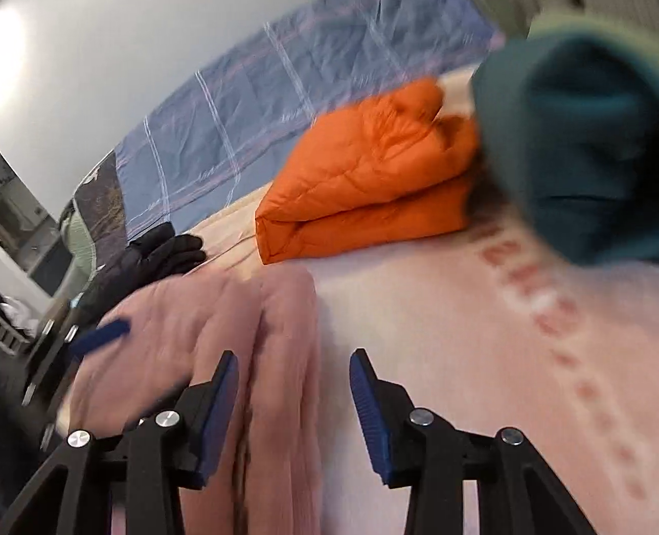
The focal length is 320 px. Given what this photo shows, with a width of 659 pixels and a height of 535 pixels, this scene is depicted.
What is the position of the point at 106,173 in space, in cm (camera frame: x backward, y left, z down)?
(-114.4, 102.3, -45.5)

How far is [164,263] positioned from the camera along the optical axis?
1.673ft

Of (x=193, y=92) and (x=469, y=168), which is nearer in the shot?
(x=469, y=168)

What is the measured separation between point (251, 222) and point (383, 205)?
1.387 ft

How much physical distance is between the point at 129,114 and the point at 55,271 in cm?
235.5

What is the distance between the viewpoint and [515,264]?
19.8 centimetres

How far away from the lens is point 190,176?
103.8 cm

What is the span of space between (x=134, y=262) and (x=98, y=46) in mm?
1342

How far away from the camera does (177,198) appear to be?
3.423 ft

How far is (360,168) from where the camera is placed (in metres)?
0.257

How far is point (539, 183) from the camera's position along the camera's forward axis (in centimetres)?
14.8

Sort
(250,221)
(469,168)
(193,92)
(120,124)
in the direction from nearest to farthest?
(469,168) < (250,221) < (193,92) < (120,124)

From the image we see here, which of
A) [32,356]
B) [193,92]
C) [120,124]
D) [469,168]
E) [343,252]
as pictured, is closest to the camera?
[32,356]

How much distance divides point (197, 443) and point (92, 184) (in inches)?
64.51

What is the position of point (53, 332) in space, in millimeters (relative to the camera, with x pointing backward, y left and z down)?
(-169, 211, 49)

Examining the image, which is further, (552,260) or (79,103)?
(79,103)

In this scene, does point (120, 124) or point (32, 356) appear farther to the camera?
point (120, 124)

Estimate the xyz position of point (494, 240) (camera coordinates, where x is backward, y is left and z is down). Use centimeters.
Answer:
(-22.4, -13.1, -2.2)

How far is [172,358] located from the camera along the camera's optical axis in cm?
17.4

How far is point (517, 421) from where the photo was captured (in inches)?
5.18

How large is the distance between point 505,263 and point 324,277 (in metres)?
0.167

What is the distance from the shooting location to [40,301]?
2.171m

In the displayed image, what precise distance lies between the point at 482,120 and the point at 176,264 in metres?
0.539
